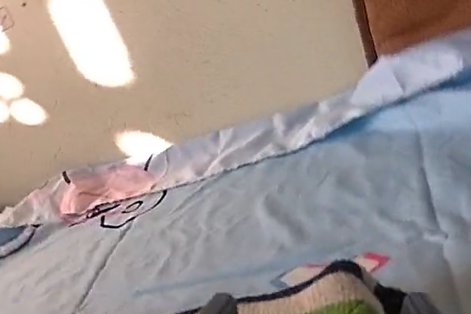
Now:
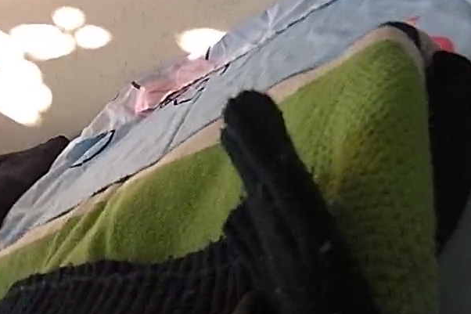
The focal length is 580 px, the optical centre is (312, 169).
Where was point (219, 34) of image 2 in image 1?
[163, 145]
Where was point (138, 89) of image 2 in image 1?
[68, 184]
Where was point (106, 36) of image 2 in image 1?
[42, 115]
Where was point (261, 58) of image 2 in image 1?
[202, 208]
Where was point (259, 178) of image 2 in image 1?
moved
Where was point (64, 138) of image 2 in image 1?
out of view
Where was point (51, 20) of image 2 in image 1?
out of view
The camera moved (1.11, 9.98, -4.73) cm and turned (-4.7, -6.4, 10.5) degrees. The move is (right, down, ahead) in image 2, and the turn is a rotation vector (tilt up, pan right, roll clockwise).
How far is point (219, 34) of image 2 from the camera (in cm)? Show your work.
In image 1: (163, 145)
Lens distortion: small
Without the rotation = (163, 145) rotated by (4.7, 6.4, -10.5) degrees = (223, 120)
Disparity in y = 120 - 34 = 86 px
Pixels from centre = 120 - 169 = -49 px
Depth = (focal length · move down - pixels from centre · move ahead) / disparity = (580 · 9.98 - (-49) · (-4.73)) / 86 = (5788.4 - 231.77) / 86 = 5556.63 / 86 = 64.6 cm
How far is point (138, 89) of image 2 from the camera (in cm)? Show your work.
In image 1: (68, 184)
Lens distortion: too large to triangulate
Depth by eye ≈ 64.0 cm
